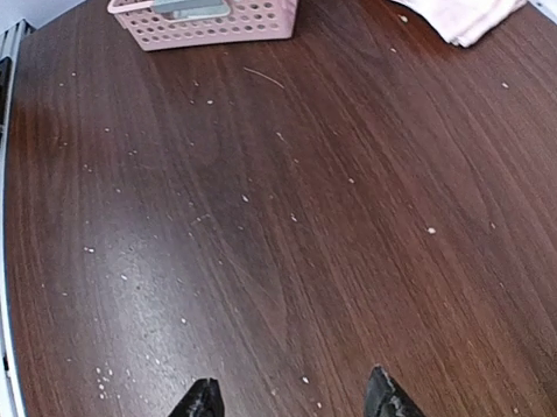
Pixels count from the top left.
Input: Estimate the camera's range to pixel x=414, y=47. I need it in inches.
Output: 14.8 inches
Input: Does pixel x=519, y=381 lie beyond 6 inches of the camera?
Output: yes
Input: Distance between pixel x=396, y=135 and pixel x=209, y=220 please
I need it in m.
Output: 0.183 meters
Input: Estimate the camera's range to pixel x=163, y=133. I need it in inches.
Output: 15.5 inches
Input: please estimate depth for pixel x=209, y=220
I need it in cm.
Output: 34.2 centimeters
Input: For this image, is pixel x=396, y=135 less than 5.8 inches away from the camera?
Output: no
